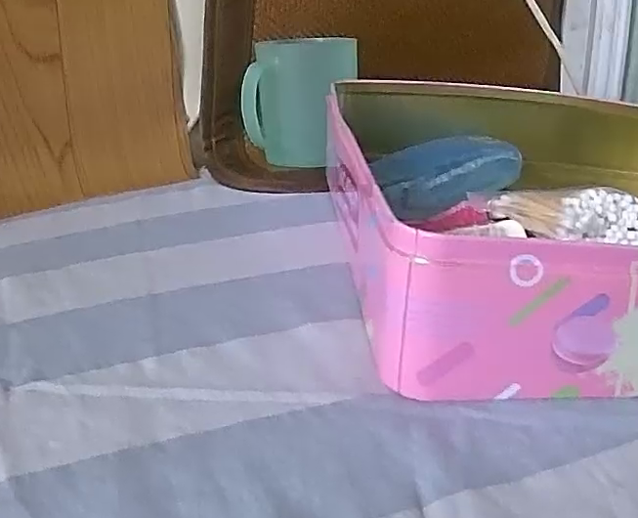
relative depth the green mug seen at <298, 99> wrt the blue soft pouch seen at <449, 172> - 7.7 cm
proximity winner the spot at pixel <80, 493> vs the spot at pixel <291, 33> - The spot at pixel <80, 493>
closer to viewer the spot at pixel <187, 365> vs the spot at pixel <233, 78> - The spot at pixel <187, 365>
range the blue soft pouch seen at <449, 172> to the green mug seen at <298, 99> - 14.4 cm
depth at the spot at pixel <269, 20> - 59.7 cm
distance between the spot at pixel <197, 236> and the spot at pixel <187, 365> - 15.5 cm
